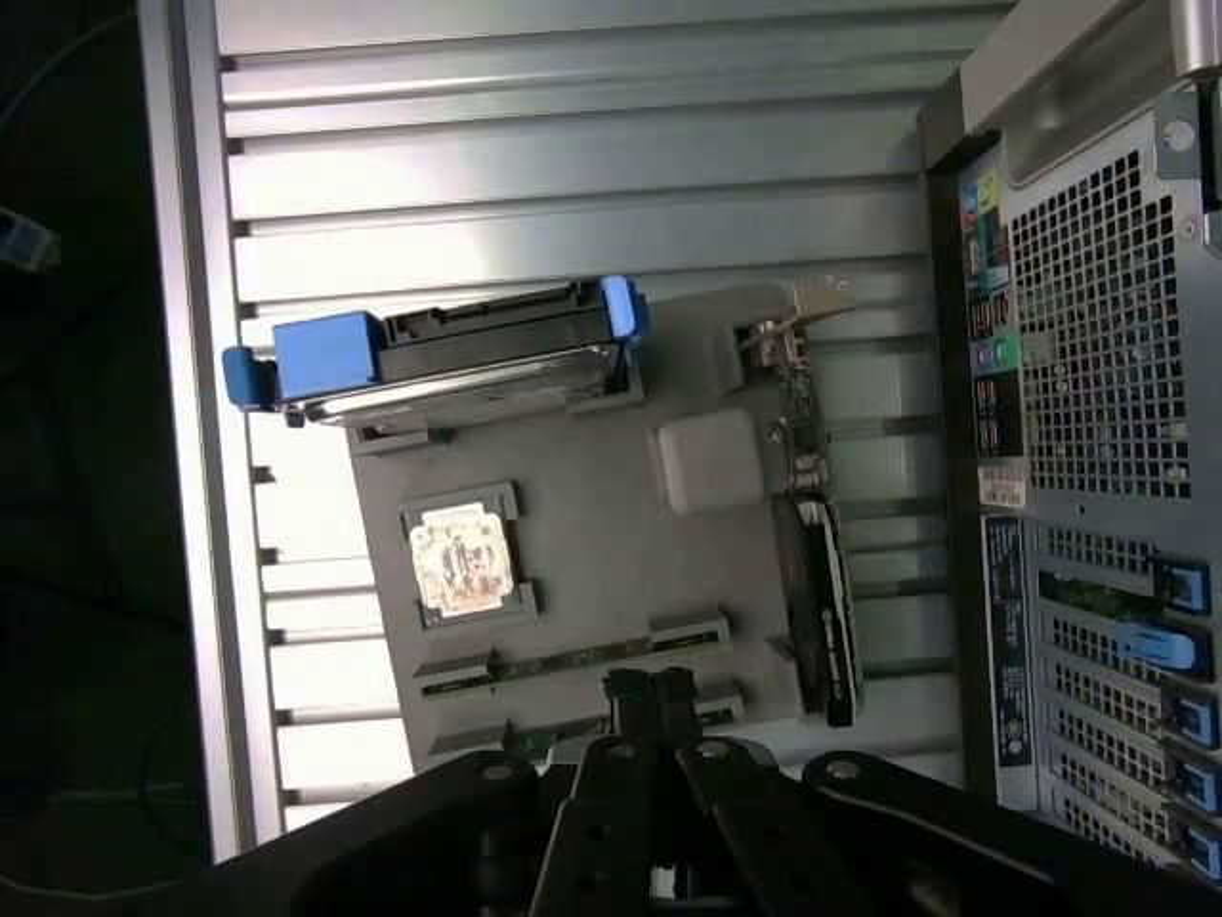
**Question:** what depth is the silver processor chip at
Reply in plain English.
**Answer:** Measured from the camera, the silver processor chip is 13.5 inches away.

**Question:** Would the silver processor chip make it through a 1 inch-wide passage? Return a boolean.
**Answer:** false

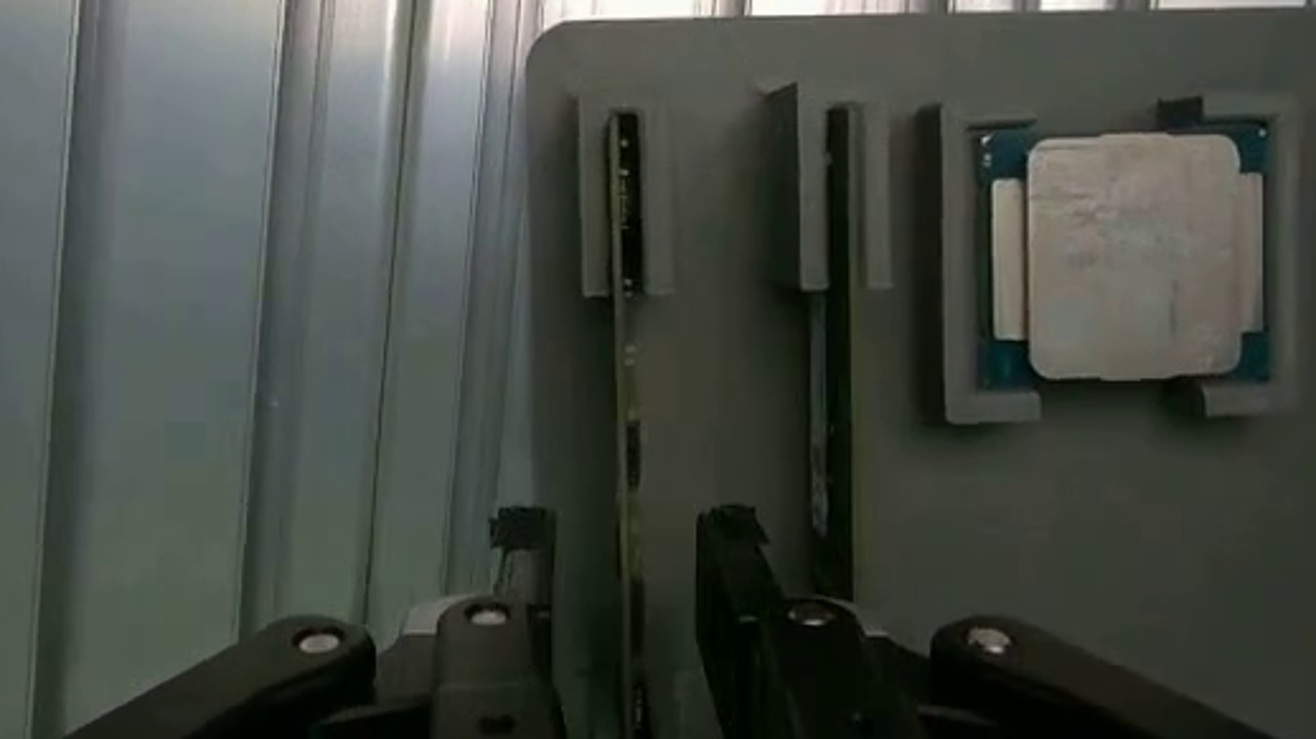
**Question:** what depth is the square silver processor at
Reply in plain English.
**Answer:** Measured from the camera, the square silver processor is 6.9 inches away.

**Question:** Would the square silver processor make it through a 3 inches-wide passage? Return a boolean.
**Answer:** true

